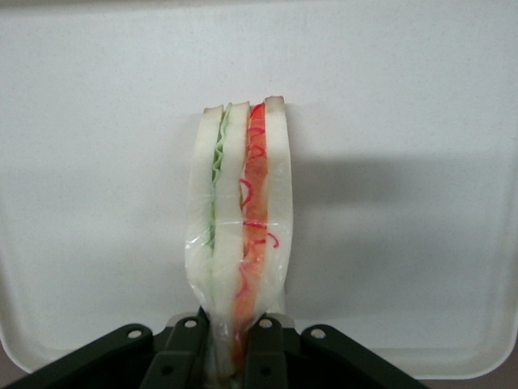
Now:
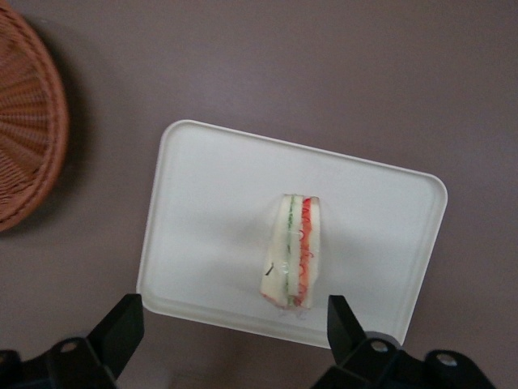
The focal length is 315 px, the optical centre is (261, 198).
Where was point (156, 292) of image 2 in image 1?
[46, 341]
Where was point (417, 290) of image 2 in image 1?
out of view
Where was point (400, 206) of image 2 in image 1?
[459, 67]
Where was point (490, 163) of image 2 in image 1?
out of view
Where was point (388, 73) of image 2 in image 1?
out of view
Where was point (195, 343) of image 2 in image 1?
out of view
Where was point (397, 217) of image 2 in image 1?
[458, 94]
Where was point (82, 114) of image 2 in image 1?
out of view
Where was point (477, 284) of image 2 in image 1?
out of view
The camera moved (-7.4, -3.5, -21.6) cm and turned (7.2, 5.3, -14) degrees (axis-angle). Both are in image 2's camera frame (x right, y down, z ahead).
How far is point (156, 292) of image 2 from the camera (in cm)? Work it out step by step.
Match in image 1: (46, 341)
Lens distortion: small
With the camera's turn undone = (46, 341) rotated by (-7.2, -5.3, 14) degrees = (-53, 335)
Disparity in x = -53 − 156 = -209 px
Pixels from centre = -53 − 261 = -314 px
Depth = (focal length × move right − pixels from centre × move ahead) / disparity = (315 × (-7.4) − (-314) × (-21.6)) / (-209) = (-2331 − 6782.4) / (-209) = -9113.4 / (-209) = 43.6 cm
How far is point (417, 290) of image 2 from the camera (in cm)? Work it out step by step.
Match in image 1: out of view, so can't triangulate
Depth by eye ≈ 43.0 cm
